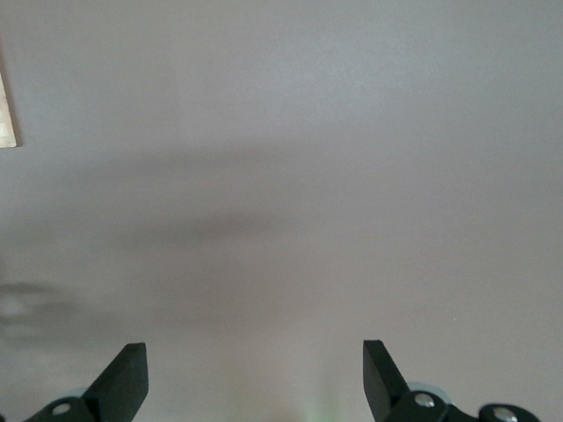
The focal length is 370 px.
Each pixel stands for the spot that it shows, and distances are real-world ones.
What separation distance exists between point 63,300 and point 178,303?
20.1 cm

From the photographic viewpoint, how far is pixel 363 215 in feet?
1.934

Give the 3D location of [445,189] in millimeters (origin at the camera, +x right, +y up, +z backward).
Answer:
(259, 34, -578)

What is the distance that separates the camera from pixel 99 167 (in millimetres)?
572

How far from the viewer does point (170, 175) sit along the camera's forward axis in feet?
1.887

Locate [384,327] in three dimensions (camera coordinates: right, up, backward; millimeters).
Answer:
(180, -205, -640)

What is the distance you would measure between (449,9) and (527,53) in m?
0.131

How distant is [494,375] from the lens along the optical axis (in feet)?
2.176

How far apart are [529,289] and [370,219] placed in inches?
12.06

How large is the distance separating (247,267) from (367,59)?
1.220 ft

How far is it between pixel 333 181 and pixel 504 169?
0.879ft

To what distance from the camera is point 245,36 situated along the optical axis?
0.523 meters

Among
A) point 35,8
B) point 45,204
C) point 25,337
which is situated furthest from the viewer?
point 25,337

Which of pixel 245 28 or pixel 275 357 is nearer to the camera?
pixel 245 28

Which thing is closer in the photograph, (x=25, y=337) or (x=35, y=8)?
(x=35, y=8)

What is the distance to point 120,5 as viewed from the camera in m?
0.514

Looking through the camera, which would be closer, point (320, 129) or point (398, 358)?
point (320, 129)

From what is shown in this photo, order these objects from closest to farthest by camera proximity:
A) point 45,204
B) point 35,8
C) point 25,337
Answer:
point 35,8
point 45,204
point 25,337

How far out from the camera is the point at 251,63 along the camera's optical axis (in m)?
0.532

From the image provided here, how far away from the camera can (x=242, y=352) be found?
65.5 cm

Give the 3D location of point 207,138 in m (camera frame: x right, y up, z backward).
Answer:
(-0.114, 0.110, -0.560)

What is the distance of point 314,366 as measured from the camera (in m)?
0.662

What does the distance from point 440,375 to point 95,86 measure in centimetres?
75.6
